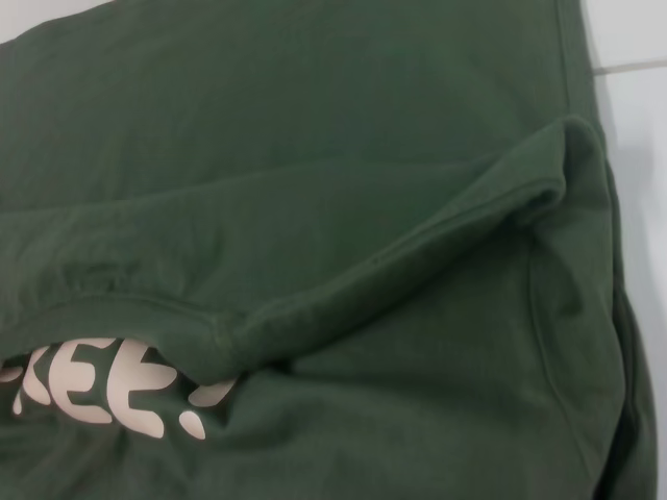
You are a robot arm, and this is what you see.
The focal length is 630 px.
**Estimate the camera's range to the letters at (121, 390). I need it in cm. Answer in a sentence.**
In this image, the depth of the letters at (121, 390) is roughly 28.0 centimeters.

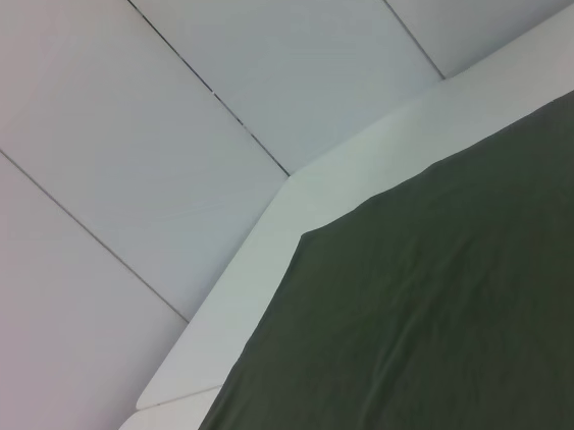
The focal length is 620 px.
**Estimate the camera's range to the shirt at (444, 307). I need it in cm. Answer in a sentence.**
In this image, the depth of the shirt at (444, 307) is roughly 51.5 centimeters.

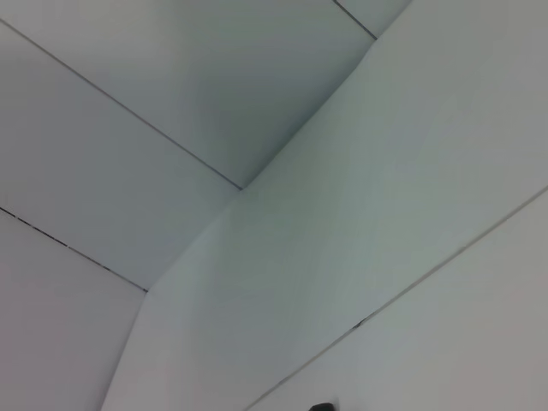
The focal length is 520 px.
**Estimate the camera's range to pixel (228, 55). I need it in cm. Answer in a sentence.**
In this image, the depth of pixel (228, 55) is roughly 95.1 centimeters.

